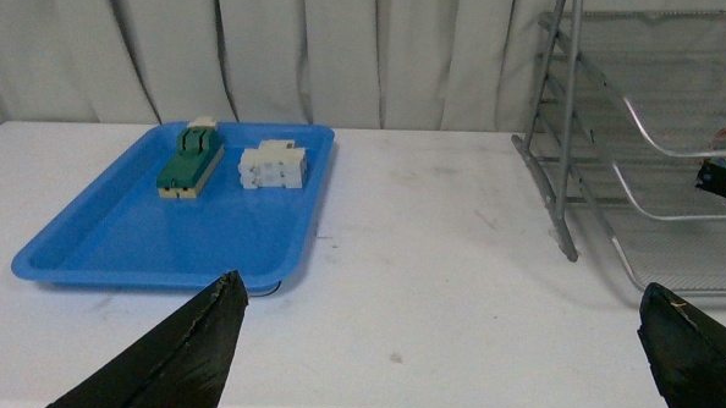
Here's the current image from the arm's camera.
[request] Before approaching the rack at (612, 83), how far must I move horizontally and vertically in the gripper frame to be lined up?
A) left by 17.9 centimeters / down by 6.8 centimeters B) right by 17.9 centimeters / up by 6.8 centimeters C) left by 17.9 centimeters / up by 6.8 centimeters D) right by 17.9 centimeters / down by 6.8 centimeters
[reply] D)
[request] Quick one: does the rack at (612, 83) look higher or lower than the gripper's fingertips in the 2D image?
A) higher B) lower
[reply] A)
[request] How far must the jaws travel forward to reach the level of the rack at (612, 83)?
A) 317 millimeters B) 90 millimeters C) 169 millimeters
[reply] A)
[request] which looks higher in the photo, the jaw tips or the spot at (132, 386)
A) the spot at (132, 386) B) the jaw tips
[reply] B)
